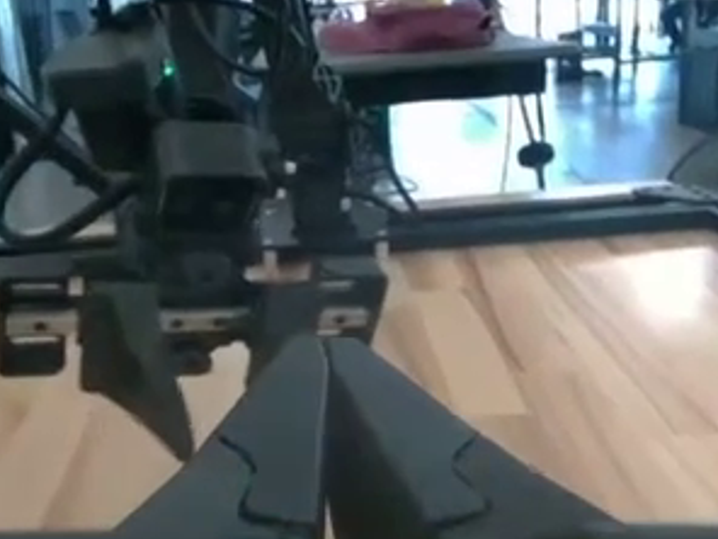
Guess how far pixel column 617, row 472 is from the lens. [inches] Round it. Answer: 17
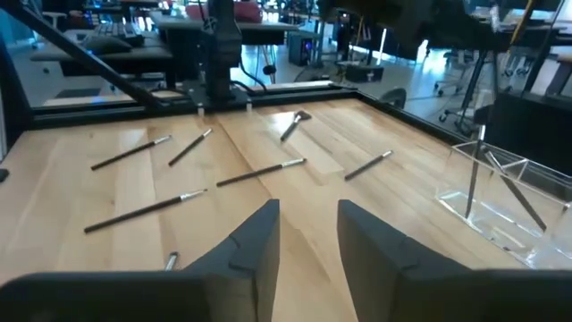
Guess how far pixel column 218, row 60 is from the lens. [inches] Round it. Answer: 23
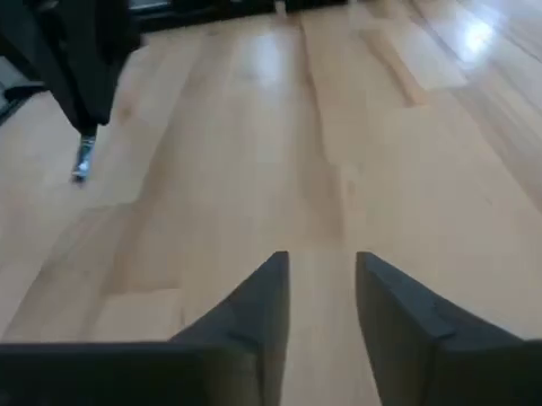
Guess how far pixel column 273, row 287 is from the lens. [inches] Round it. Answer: 3
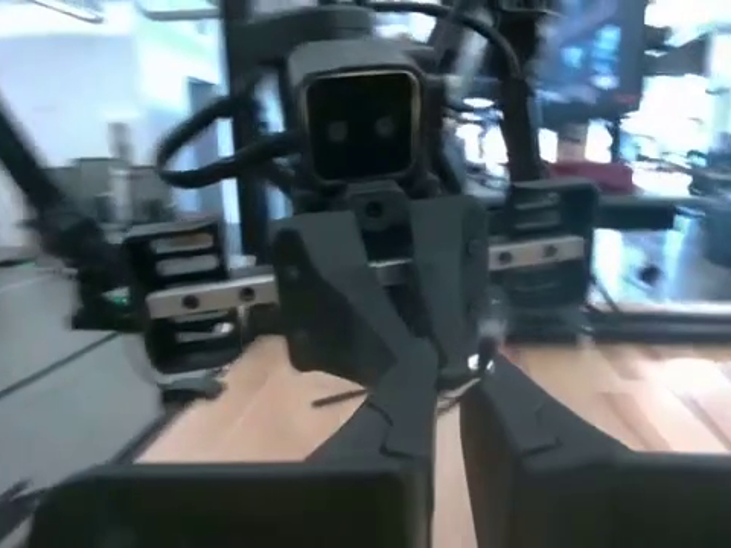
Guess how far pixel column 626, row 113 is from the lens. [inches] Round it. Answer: 34
